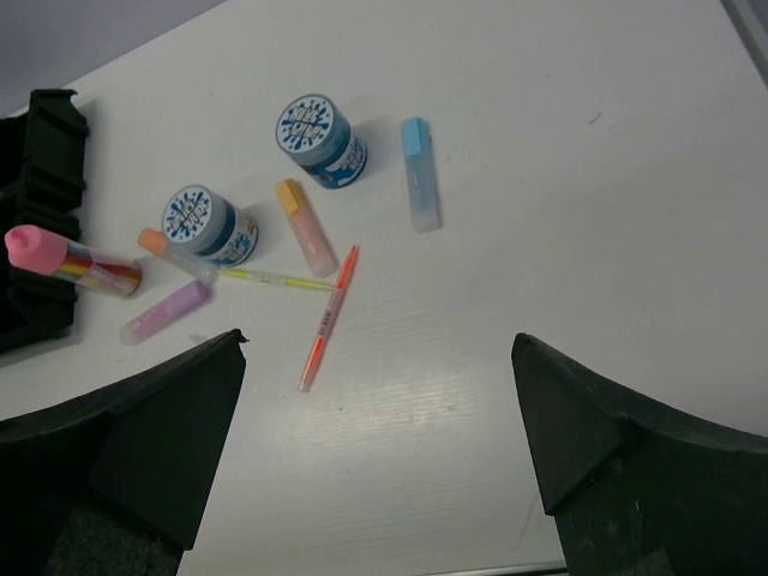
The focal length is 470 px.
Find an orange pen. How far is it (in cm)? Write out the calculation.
Position in the image: (334, 305)
Endpoints: (303, 390), (355, 245)
Apparent size = √((355 − 303)² + (390 − 245)²) = 154 px
Actual size ≈ 14.3 cm
Distance = focal length × actual size ÷ apparent size = 470 × 14.3 ÷ 154 = 43.6 cm
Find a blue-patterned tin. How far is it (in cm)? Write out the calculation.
Position in the image: (313, 132)
Endpoints: (288, 106), (357, 176)
Apparent size = √((357 − 288)² + (176 − 106)²) = 98 px
Actual size ≈ 9.0 cm
Distance = focal length × actual size ÷ apparent size = 470 × 9.0 ÷ 98 = 43.2 cm
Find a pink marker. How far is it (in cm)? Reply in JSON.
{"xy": [193, 294], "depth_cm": 48.8}
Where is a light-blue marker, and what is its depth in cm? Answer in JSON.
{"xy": [417, 143], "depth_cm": 44.3}
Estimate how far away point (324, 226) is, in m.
0.47
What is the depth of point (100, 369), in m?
0.53
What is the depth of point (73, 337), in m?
0.56
